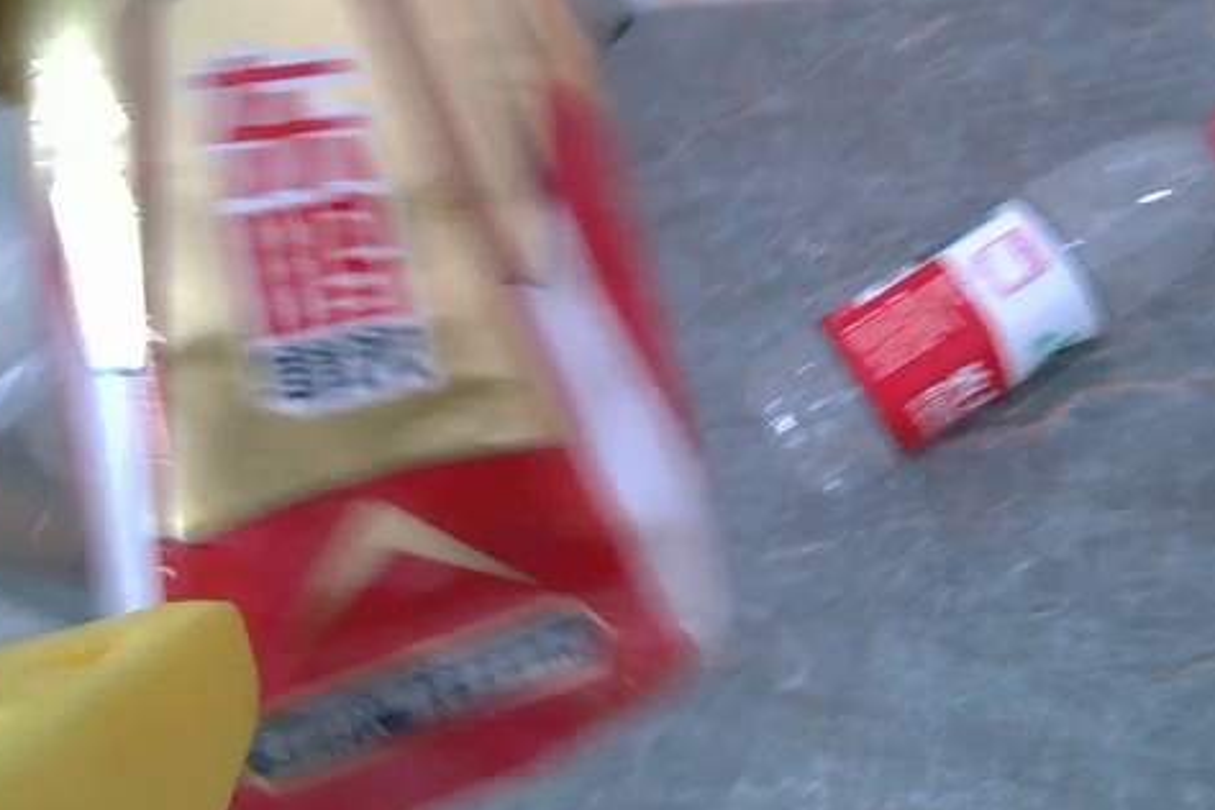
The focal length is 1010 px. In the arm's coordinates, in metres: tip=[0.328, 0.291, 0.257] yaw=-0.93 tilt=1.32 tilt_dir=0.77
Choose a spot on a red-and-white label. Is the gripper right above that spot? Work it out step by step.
Red-and-white label: pixel (942, 337)
Spot straight below the gripper: below the image
Error right in the image ≈ -0.014 m
Error up in the image ≈ 0.207 m
Image right, in the arm's axes = (cos(yaw), sin(yaw)) = (cos(-0.93), sin(-0.93)) = (0.598, -0.802)
Image up, in the arm's axes = (-sin(yaw), cos(yaw)) = (0.802, 0.598)
Move = error right × image right + error up × image up = -0.014 × (0.598, -0.802) + 0.207 × (0.802, 0.598) = (0.158, 0.135) m
New position = tip + move = (0.328, 0.291) + (0.158, 0.135) = (0.486, 0.426) m
Distance to move = √(0.158² + 0.135²) = 0.208 m
Lined up (within 0.02 m)? 0.208 ≥ 0.02, so no
